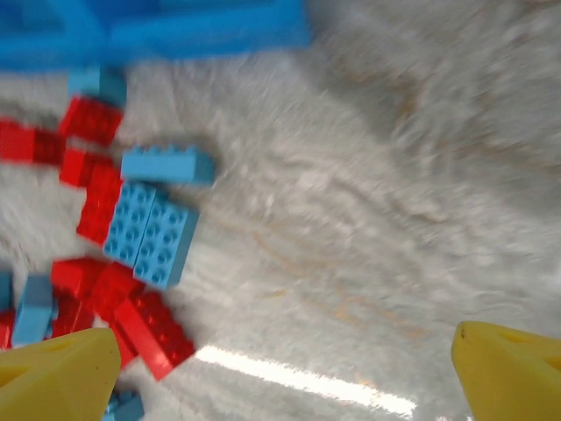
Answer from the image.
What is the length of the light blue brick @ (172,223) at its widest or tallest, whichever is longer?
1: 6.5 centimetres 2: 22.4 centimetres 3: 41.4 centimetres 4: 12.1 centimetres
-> 1
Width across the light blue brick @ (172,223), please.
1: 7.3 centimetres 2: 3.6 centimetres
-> 2
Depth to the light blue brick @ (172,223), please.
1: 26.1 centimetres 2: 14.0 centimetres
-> 1
